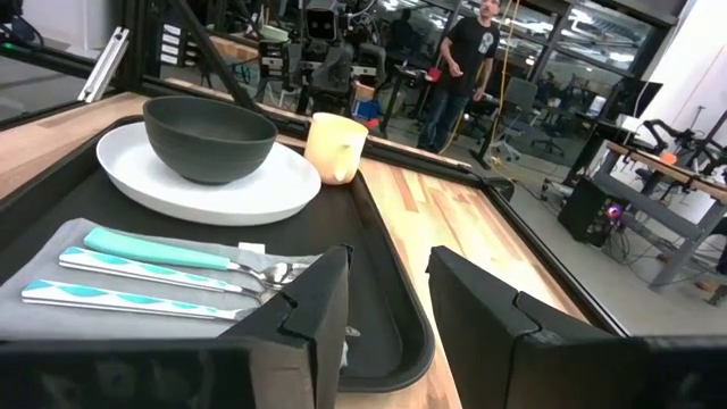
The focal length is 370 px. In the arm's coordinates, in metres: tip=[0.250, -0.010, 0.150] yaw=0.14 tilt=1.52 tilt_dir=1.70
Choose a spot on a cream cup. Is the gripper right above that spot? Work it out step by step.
Cream cup: pixel (335, 144)
Where the gripper would land: below the image
Gap right in the image: about -0.024 m
Gap up in the image: about 0.424 m
Image right, in the arm's axes = (cos(yaw), sin(yaw)) = (cos(0.14), sin(0.14)) = (0.990, 0.140)
Image up, in the arm's axes = (-sin(yaw), cos(yaw)) = (-0.140, 0.990)
Move = gap right * image right + gap up * image up = -0.024 * (0.990, 0.140) + 0.424 * (-0.140, 0.990) = (-0.083, 0.416) m
Goal = tip + move = (0.250, -0.010) + (-0.083, 0.416) = (0.167, 0.406) m
Distance to move = sqrt((-0.083)^2 + 0.416^2) = 0.424 m
Lined up (within 0.02 m)? 0.424 >= 0.02, so no
